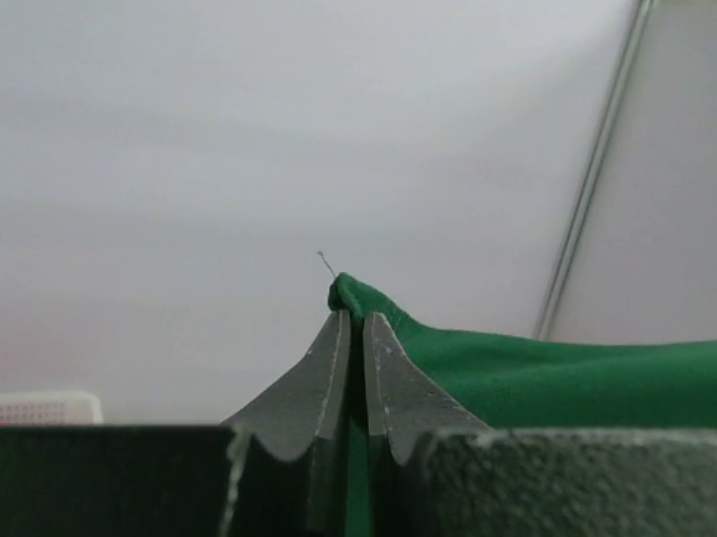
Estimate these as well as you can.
How far does the spot at (337, 183) lie from the point of view of this shot?
=> Roughly 1.00 m.
How far does the spot at (337, 325) lie from the point of view of this shot?
=> The spot at (337, 325) sits about 0.13 m away.
depth from camera for the spot at (596, 340)
=> 1.21 m, roughly.
how far away is the spot at (485, 231) from the spot at (368, 217)
=> approx 0.27 m
From this vantage point, how far off is the spot at (485, 231)?
=> Its depth is about 1.18 m.
I need the actual distance from the spot at (470, 68) to the spot at (596, 340), not the on-screen one.
=> My estimate is 0.63 m.
Quick one: depth of the spot at (368, 217)?
=> Close to 1.05 m.
Can you estimate how far the spot at (337, 325) is from the spot at (684, 242)?
=> Around 1.11 m.
